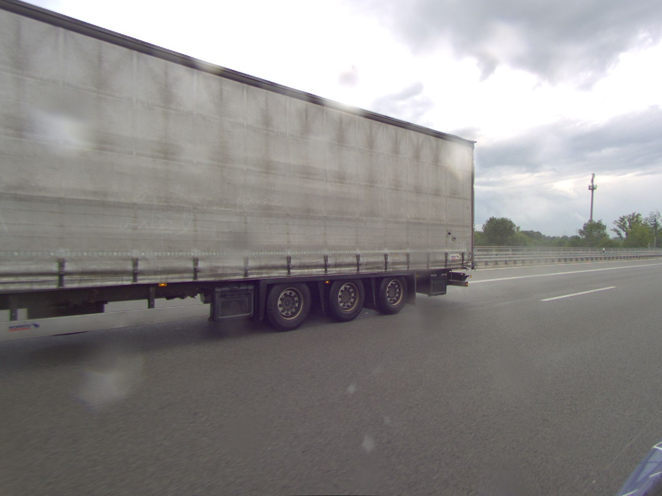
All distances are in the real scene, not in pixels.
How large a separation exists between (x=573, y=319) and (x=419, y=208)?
367 centimetres

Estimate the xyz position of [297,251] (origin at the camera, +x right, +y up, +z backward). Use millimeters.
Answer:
(-559, -46, -6846)

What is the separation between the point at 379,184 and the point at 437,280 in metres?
2.76

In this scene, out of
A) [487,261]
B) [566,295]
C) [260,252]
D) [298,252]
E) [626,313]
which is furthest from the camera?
[487,261]

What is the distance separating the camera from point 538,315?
829 centimetres

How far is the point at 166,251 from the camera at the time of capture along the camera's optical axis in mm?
5493

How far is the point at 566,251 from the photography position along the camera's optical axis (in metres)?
37.6

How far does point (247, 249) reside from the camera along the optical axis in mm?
6284

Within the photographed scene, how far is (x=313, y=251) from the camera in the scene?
23.2ft

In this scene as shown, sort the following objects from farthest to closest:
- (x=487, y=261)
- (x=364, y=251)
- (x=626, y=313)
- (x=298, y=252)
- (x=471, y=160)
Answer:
(x=487, y=261) > (x=471, y=160) > (x=626, y=313) > (x=364, y=251) > (x=298, y=252)

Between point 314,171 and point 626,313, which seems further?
point 626,313

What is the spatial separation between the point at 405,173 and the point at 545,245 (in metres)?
30.7

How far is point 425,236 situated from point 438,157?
6.02 feet

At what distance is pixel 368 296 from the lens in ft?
26.5

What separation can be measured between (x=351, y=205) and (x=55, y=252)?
15.4ft

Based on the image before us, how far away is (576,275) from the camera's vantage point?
1889 centimetres

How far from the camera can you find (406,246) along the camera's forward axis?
28.6ft

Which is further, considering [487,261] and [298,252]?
[487,261]

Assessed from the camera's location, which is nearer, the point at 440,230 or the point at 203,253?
the point at 203,253

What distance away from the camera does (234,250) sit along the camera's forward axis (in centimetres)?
612

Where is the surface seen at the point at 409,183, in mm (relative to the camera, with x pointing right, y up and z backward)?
(1684, 1321, -8732)

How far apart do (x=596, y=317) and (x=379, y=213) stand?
4.76m

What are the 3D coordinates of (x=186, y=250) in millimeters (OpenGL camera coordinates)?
(-1983, -30, -5676)
